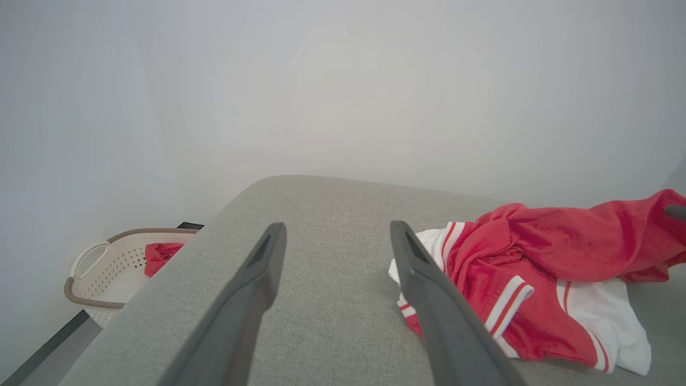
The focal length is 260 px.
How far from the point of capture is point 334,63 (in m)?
0.59

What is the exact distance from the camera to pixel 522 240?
0.27 m

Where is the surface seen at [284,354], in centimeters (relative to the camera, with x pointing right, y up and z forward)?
(-4.8, -14.5, 22.2)

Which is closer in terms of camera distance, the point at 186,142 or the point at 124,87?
the point at 124,87

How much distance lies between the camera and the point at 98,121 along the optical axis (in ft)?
1.93

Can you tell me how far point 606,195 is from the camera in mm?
644

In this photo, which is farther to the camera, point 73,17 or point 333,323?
point 73,17

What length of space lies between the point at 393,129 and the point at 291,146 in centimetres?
27.2

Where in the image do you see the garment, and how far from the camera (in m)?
[536,267], 0.269 m

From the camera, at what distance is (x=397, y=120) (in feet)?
2.08

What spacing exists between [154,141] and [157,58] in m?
0.23

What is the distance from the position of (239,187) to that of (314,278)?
1.993 ft

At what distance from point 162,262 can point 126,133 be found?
0.34 m

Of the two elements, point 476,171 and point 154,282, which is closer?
point 154,282

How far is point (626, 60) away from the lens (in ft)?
1.64

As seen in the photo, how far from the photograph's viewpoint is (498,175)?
2.181ft

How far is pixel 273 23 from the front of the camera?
0.57m

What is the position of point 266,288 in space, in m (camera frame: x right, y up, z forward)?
(-0.022, -0.031, 0.078)
